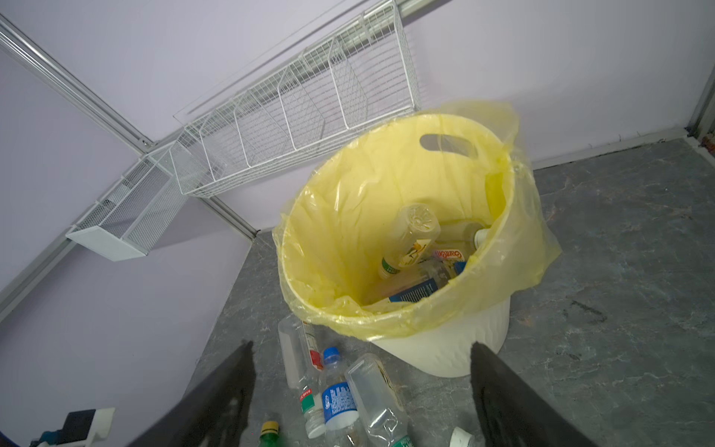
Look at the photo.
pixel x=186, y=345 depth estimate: 69 centimetres
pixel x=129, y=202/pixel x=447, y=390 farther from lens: Pixel x=129, y=202
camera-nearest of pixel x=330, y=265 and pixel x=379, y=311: Pixel x=379, y=311
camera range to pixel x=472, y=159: 31 centimetres
